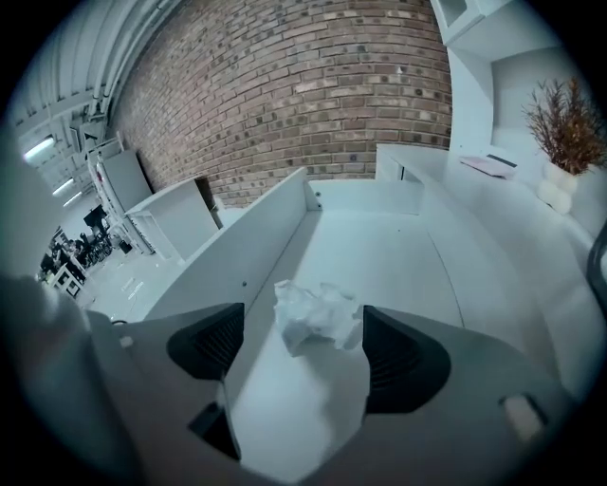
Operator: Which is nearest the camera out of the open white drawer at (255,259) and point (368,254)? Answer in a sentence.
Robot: When the open white drawer at (255,259) and point (368,254) are compared by distance to the camera, the closer is the open white drawer at (255,259).
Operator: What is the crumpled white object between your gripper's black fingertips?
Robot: It looks like a crumpled piece of paper or tissue.
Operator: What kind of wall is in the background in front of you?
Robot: A brick wall.
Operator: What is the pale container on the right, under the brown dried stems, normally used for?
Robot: It is a vase, normally used for holding flowers or decorative stems.
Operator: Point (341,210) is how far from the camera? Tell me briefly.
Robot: Point (341,210) lies at roughly 35.5 cm from the camera.
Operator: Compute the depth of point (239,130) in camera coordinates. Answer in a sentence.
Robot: From where the picture was taken, point (239,130) is about 79.7 cm away.
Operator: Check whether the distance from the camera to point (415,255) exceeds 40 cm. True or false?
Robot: false
